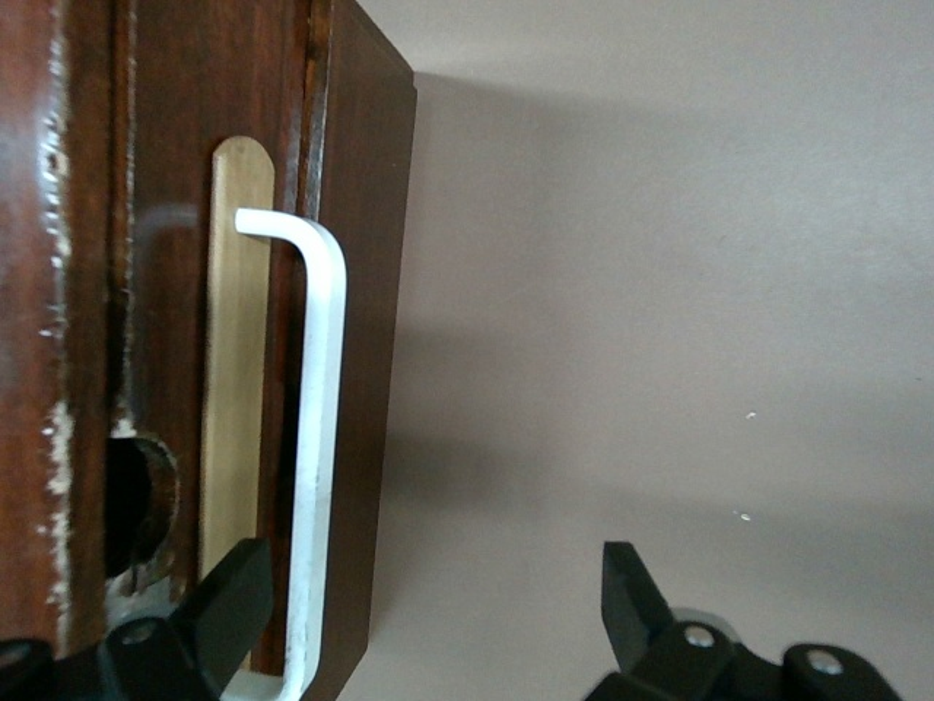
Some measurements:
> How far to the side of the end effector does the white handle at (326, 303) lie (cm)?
3.2 cm to the left
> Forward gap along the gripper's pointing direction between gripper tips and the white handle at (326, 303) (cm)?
0.8 cm
